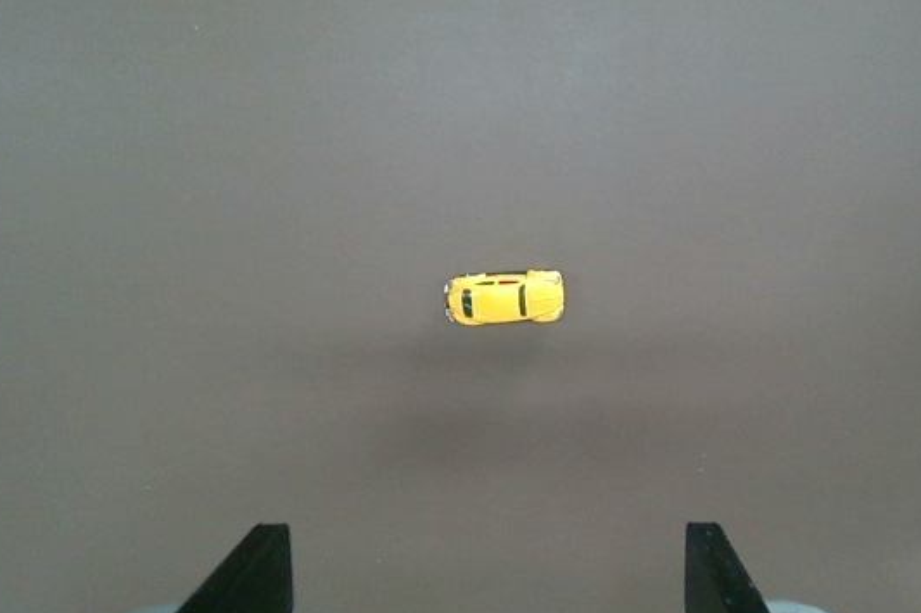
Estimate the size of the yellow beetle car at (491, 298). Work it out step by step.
Physical size ~ 10.8 cm
Opposite edges: (444, 300), (563, 295)
Size in the image = sqrt((563 - 444)**2 + (300 - 295)**2) = 119 px
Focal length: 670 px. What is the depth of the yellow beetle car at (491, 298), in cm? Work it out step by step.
Depth = focal length * physical size / size in the image = 670 * 10.8 / 119 = 60.8 cm
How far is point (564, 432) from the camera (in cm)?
65.1
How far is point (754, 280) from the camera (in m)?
0.625
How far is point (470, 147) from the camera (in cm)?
60.7
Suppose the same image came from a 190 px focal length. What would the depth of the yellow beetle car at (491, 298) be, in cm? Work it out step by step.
Depth = focal length * physical size / size in the image = 190 * 10.8 / 119 = 17.2 cm
